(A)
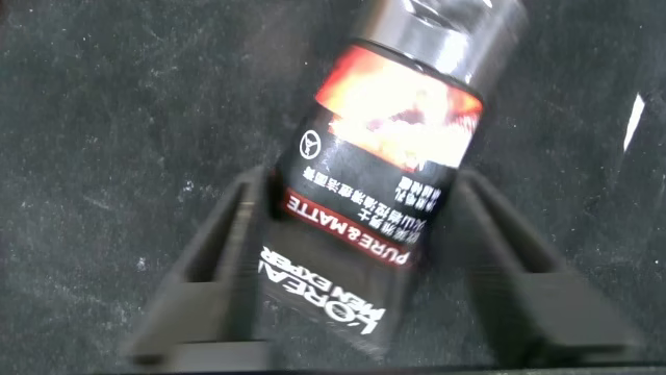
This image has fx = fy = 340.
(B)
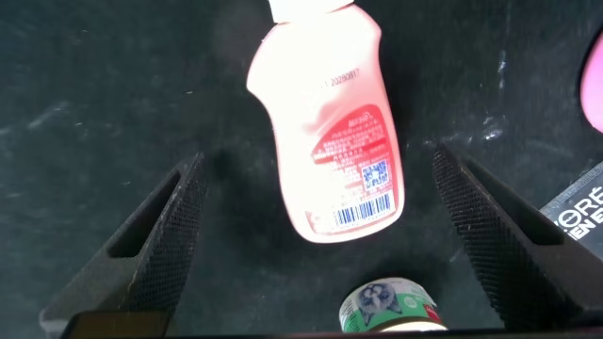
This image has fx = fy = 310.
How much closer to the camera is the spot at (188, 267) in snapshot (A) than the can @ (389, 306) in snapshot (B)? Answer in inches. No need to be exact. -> 4
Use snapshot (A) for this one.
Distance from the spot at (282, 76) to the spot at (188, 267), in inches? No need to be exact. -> 3
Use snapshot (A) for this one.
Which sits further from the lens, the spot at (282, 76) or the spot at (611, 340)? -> spot at (282, 76)
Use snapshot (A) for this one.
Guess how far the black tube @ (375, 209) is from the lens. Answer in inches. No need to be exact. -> 4
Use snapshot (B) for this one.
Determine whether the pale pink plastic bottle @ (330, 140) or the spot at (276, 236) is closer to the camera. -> pale pink plastic bottle @ (330, 140)
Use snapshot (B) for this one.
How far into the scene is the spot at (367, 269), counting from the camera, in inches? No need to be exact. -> 8
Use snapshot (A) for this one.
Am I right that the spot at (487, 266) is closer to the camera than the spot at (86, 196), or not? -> Yes
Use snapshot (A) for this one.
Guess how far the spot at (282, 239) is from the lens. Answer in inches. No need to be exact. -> 5
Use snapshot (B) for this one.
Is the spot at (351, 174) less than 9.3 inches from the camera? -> Yes
